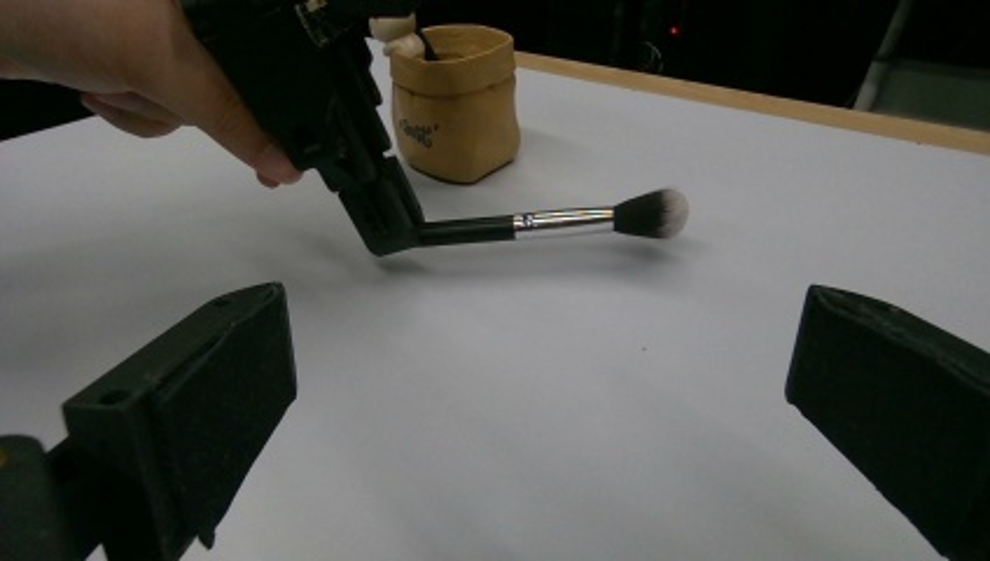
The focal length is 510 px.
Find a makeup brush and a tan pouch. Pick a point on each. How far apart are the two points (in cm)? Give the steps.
Makeup brush: at (650, 216), depth ≈ 24.1 cm
Tan pouch: at (456, 122), depth ≈ 29.7 cm
Difference across the image ≈ 11.4 cm
Depth difference = 29.7 - 24.1 = 5.6 cm
Total distance = √(difference across the image² + depth difference²) = √(11.4² + 5.6²) = 12.7 cm
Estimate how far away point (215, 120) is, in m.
0.181
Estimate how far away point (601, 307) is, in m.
0.226
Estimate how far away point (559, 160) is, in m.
0.339
